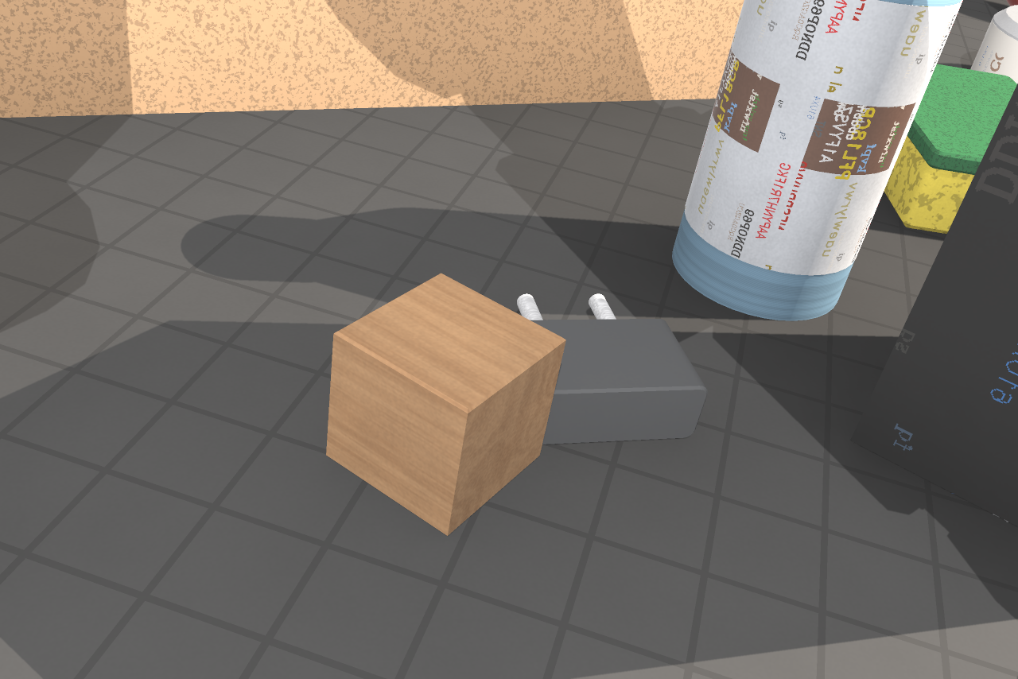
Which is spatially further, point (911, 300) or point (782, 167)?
point (911, 300)

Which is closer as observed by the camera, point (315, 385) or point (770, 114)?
point (315, 385)

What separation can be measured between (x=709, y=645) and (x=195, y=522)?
9.6cm

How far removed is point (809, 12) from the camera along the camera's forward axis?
0.228 meters

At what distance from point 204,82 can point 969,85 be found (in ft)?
0.923

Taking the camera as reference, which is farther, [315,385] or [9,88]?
[9,88]

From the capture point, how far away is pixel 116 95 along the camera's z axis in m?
0.308

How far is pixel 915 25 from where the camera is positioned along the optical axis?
22.5 centimetres

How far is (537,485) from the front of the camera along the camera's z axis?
20.4cm

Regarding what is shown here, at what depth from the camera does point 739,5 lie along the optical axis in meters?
0.384

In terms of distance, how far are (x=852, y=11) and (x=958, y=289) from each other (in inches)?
2.72

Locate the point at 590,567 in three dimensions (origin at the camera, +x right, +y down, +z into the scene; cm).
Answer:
(1.6, 4.3, 18.8)

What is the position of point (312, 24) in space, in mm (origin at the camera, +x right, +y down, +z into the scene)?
(-64, -102, 320)

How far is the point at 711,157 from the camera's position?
10.38 inches

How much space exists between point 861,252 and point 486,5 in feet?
0.496

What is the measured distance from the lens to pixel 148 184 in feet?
0.916

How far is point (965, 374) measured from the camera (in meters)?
0.208
